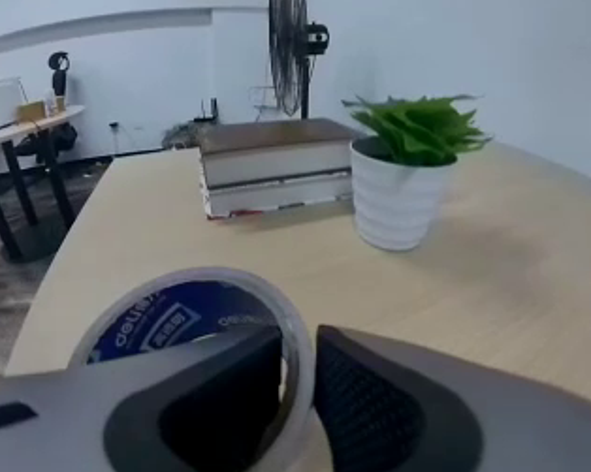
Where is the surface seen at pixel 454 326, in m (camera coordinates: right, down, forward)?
(0.125, 0.075, 0.209)

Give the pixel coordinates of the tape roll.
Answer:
(185, 314)

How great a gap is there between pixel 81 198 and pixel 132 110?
3.501 feet

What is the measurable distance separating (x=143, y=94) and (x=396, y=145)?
2975 millimetres

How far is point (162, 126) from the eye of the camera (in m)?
2.63

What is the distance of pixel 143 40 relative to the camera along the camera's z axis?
6.889 ft

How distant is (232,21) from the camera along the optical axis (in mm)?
2222

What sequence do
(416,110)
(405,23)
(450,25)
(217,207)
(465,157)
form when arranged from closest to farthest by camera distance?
(416,110) → (217,207) → (465,157) → (450,25) → (405,23)

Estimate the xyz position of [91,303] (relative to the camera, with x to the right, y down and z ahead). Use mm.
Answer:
(-179, 65, 221)

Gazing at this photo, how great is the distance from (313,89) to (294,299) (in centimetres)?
220.5

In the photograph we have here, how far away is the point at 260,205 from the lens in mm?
354

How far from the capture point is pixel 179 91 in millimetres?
2486

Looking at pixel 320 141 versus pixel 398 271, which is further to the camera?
pixel 320 141

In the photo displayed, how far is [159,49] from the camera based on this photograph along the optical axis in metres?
2.19

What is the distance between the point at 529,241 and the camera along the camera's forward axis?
29.8 cm

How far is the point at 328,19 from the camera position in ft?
5.29

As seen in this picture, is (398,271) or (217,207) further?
(217,207)

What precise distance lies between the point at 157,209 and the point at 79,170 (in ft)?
9.77
